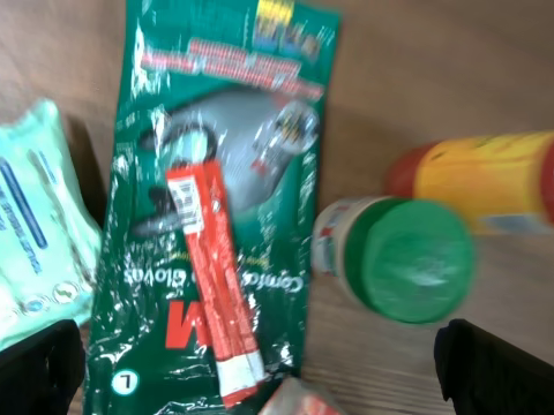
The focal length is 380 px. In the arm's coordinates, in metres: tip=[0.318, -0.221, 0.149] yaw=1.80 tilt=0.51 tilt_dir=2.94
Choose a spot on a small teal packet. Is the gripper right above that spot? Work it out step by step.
Small teal packet: at (1, 179)
Where the gripper would land: (212, 264)
Error right in the picture ≈ -0.109 m
Error up in the picture ≈ 0.049 m
Picture right, in the arm's axes = (cos(yaw), sin(yaw)) = (cos(1.80), sin(1.80)) = (-0.227, 0.974)
Picture up, in the arm's axes = (-sin(yaw), cos(yaw)) = (-0.974, -0.227)
Move = error right × picture right + error up × picture up = -0.109 × (-0.227, 0.974) + 0.049 × (-0.974, -0.227) = (-0.023, -0.117) m
New position = tip + move = (0.318, -0.221) + (-0.023, -0.117) = (0.295, -0.338) m
Length of the move = √((-0.023)² + (-0.117)²) = 0.119 m
Lined up (within 0.02 m)? 0.119 ≥ 0.02, so no
